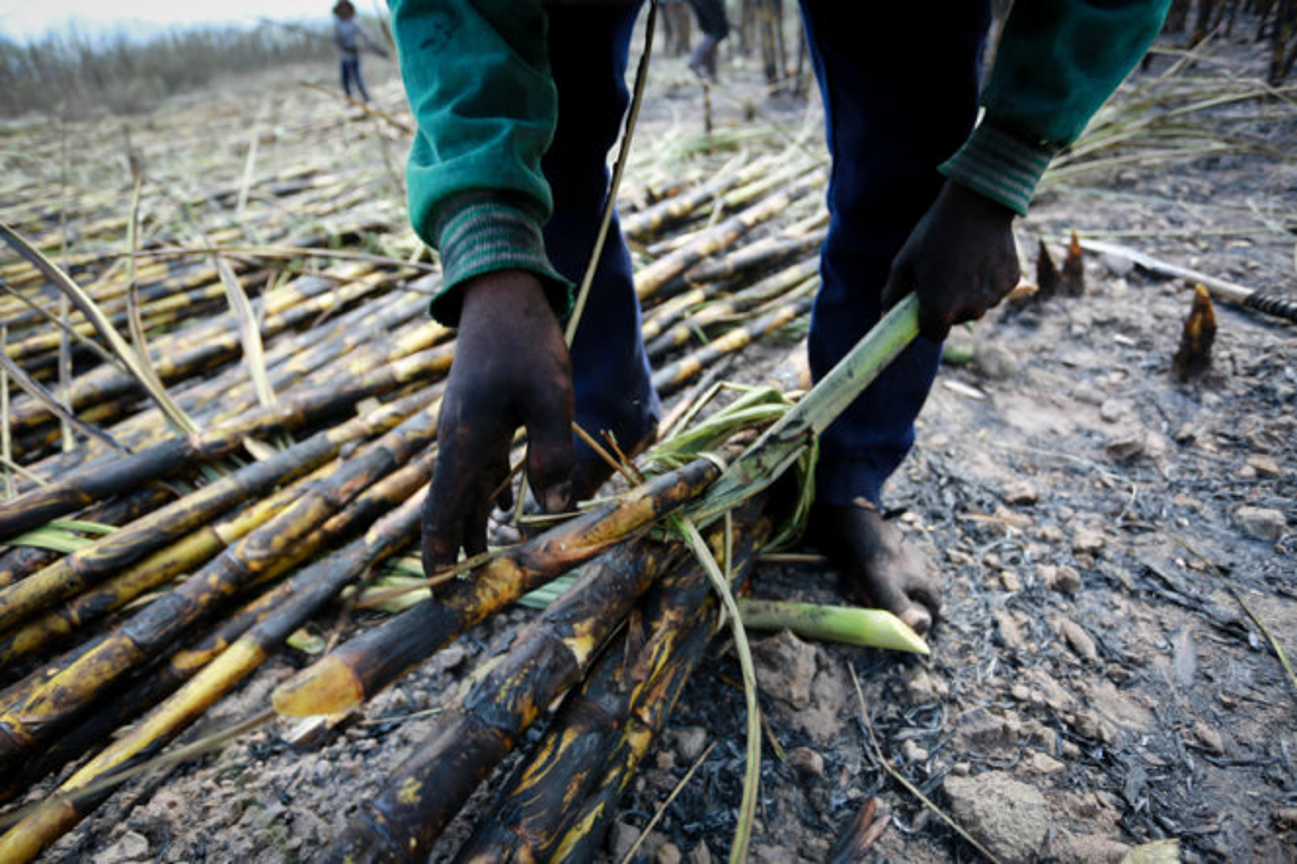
<question>I'd like the distance from the camera to the sugarcane stalk seen at (480, 595). Tell me briefly.</question>
<answer>About 0.443 m from the camera.</answer>
<question>Estimate the true distance between the sugarcane stalk seen at (480, 595) and the point at (59, 588). Tell me briefly.</question>
<answer>Around 0.444 m, point to point.</answer>
<question>Distance of the point at (508, 188) relative to the point at (835, 2)? Tell me briefly.</question>
<answer>Approximately 0.295 m.</answer>
<question>Find the depth of the point at (835, 2). Answer in a sentence.</question>
<answer>The depth is 0.540 m.</answer>
<question>Order the point at (599, 734) and the point at (59, 588) by distance to the camera: which is closest? Tell me briefly.</question>
<answer>Going with the point at (599, 734).</answer>
